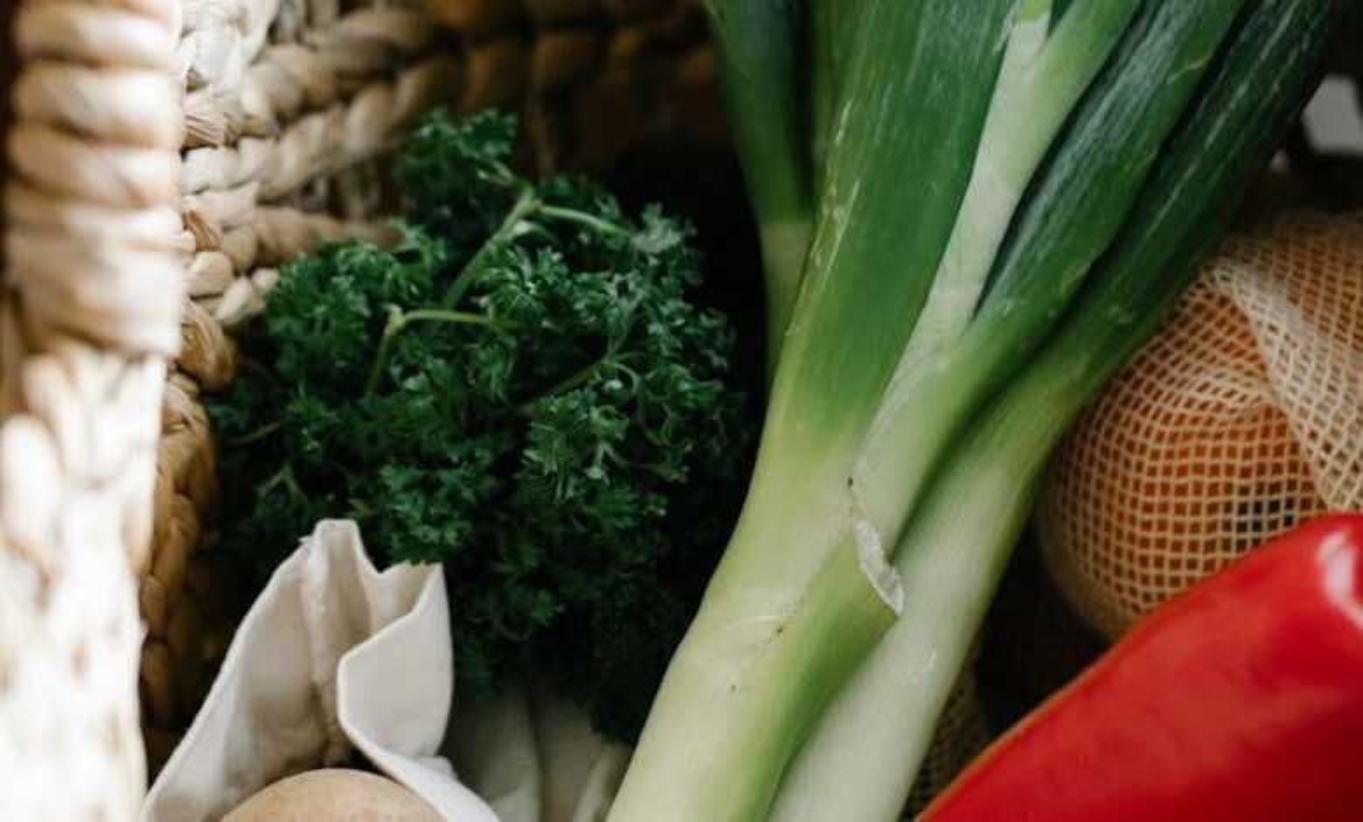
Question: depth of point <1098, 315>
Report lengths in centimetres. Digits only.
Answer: 63.4

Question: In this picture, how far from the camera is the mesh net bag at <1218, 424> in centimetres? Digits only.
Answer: 62.2

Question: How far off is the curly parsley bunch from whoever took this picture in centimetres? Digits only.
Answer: 62.9

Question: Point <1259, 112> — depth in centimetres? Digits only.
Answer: 63.5

